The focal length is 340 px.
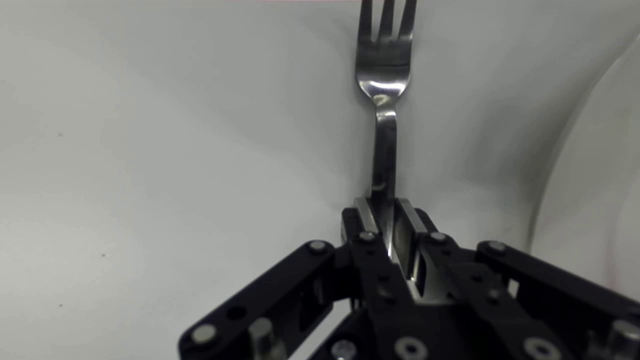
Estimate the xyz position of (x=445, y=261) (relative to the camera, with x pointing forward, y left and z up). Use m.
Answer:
(0.111, -0.043, -0.027)

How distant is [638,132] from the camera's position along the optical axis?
0.15 meters

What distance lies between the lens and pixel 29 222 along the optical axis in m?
0.19

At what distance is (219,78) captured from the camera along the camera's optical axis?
16.7 cm

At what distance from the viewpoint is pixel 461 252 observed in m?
0.12

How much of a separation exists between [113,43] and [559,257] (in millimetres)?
243

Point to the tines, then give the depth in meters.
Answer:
[386, 20], 0.153 meters

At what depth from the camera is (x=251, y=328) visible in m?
0.08

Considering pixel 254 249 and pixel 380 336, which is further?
pixel 254 249

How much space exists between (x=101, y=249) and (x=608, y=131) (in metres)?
0.26

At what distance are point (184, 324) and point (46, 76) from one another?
151 mm

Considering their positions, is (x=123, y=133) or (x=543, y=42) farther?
(x=123, y=133)

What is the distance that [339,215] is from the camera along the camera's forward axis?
0.17 metres

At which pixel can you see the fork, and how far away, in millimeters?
[385,130], 160 millimeters

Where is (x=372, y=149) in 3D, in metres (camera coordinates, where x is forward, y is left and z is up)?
(0.167, -0.028, 0.015)

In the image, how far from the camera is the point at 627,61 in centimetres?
15.1

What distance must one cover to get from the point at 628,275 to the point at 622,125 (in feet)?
0.24

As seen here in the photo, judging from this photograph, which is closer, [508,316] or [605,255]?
[508,316]

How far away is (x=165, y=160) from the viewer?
0.585 ft
